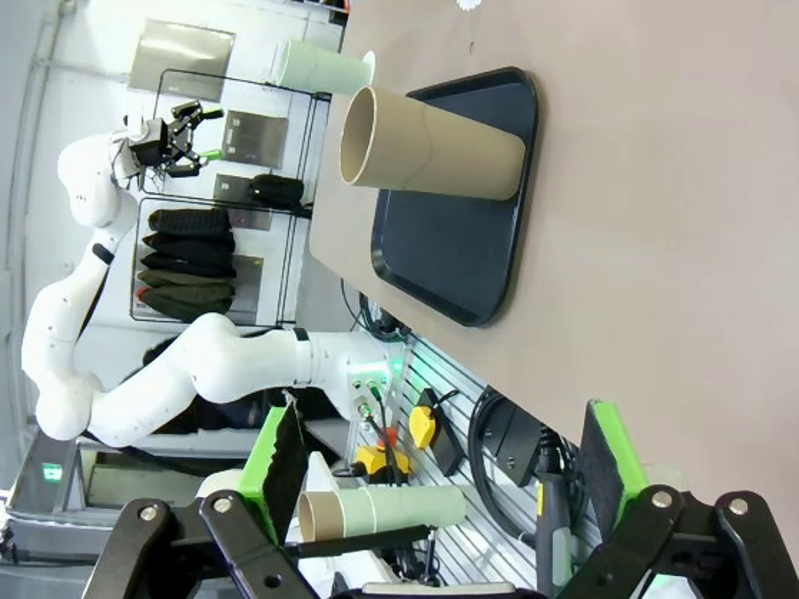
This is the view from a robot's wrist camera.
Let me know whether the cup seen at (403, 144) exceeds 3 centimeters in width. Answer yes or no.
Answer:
yes
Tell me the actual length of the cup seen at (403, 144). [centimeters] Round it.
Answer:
Looks like 17 centimeters.
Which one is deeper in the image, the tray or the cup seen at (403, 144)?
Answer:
The tray lies farther out.
